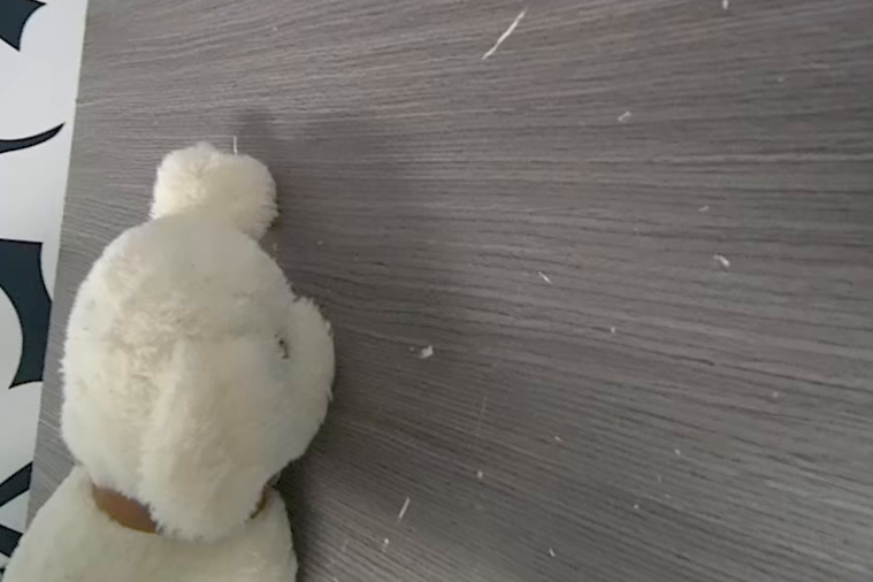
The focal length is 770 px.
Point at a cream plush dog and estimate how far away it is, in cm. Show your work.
Pixel: (154, 553)
Opposite edges: (54, 492), (296, 564)
Size in pixels = sqrt((296 - 54)^2 + (564 - 492)^2) = 252 px
Real size: about 10.3 cm
Distance = focal length * real size / size in pixels = 770 * 10.3 / 252 = 31.5 cm
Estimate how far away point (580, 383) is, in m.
0.249
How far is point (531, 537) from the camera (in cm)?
25.7
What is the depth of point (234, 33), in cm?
44.2
